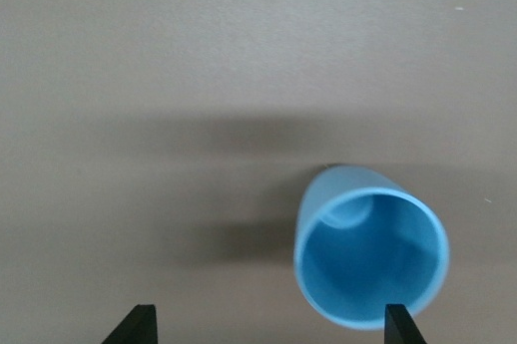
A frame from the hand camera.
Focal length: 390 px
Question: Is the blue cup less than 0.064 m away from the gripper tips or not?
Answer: No

